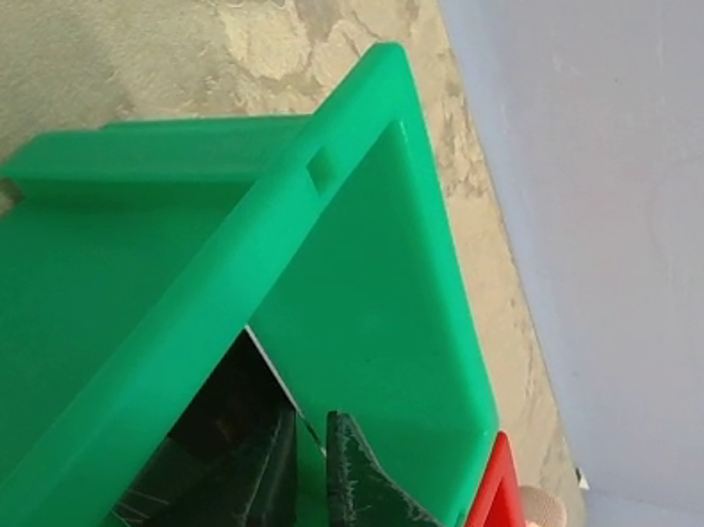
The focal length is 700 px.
The scene depth at the green bin at (353, 287) is 15.4 cm.
Going straight from the spot at pixel (168, 408) to the green bin at (353, 287) covers 7.4 cm.
The straight-line distance between the spot at pixel (352, 2) and the spot at pixel (168, 246) is 17.7 cm.
The depth of the spot at pixel (130, 376) is 7.9 cm.
Of the spot at pixel (352, 2) and the spot at pixel (407, 180), the lower depth value goes to the spot at pixel (407, 180).
The z-distance from the camera to the spot at pixel (168, 408) is 8.5 cm.
